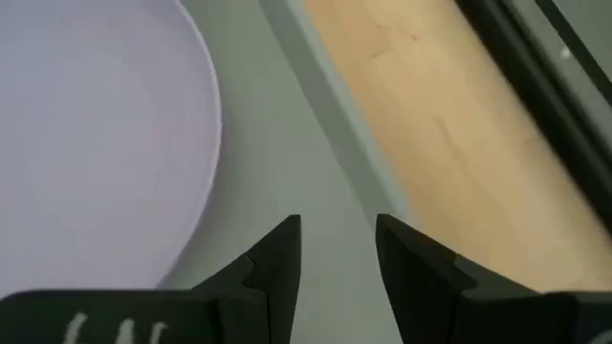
Up or down relative to the camera picture to get the arm pointing at the plate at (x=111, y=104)? Tell me briefly.
In the picture, up.
Report the distance the tray at (x=302, y=167) lies ahead of the fingertips along the gripper's heading. Tell me briefly.
About 10 centimetres, forward only.
how much do we shift the wrist sideways to center the fingers on the plate
Tell me briefly.
Just about 14 centimetres left.
The plate: how far in front of the fingers, along the direction the hand points? Tell me briefly.
The plate is 10 centimetres ahead.
Would the gripper have to move left or right to meet the tray at (x=302, y=167)? Tell me briefly.
Left, I think.
